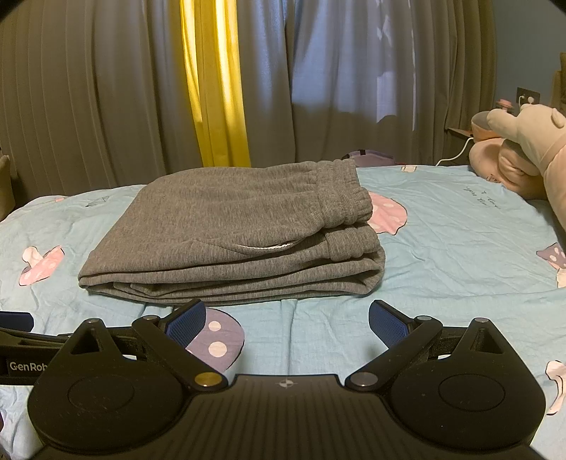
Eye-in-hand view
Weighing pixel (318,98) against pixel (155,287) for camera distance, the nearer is pixel (155,287).
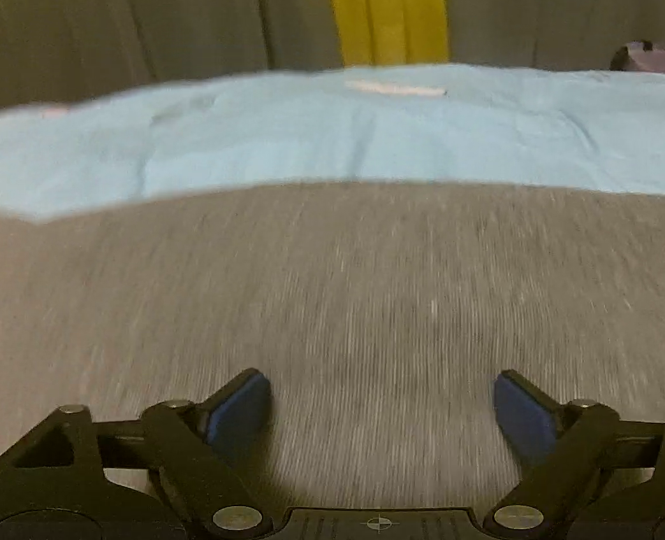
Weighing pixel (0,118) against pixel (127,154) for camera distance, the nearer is pixel (127,154).
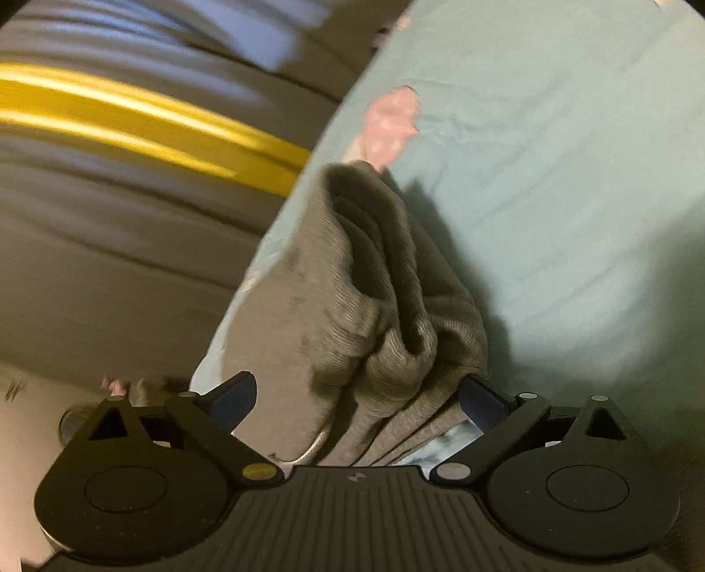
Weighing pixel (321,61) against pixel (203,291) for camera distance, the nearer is pixel (321,61).
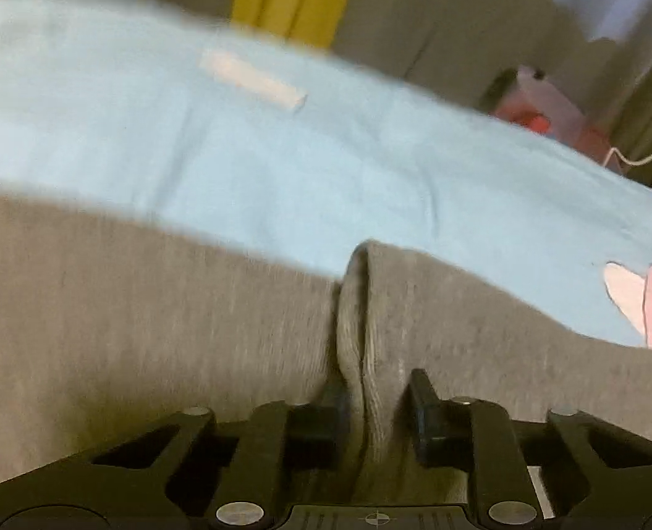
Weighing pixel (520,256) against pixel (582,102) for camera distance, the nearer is pixel (520,256).
